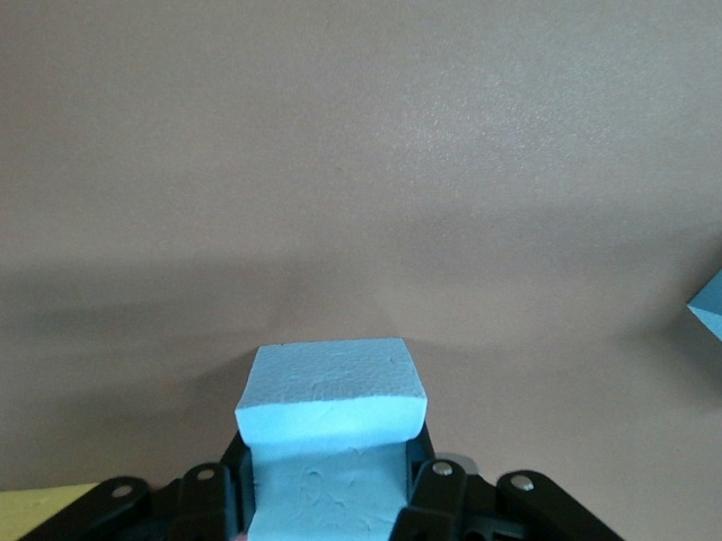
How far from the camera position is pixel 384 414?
0.127m

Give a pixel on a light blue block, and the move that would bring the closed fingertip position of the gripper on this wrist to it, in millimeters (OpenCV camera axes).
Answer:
(329, 434), offset (1, -12, -37)

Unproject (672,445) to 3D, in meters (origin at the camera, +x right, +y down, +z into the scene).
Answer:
(0.147, 0.082, 0.205)

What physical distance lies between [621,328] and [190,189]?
19.4cm

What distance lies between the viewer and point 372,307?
18.5 centimetres

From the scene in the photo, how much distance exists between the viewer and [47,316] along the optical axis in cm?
17.6

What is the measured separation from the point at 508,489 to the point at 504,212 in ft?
0.367

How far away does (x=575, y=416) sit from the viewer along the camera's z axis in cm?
19.9

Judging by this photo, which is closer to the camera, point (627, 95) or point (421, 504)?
point (421, 504)

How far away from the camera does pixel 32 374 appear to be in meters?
0.180

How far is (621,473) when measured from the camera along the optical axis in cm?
20.6

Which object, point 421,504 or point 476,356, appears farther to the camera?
point 476,356

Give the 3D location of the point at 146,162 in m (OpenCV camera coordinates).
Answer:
(-0.085, -0.043, 0.170)

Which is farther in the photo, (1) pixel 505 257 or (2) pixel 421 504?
(1) pixel 505 257

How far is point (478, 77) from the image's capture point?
17.3 cm

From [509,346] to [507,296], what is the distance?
0.074 ft

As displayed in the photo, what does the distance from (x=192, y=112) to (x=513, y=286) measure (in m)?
0.149

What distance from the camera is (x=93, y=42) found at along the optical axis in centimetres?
16.2
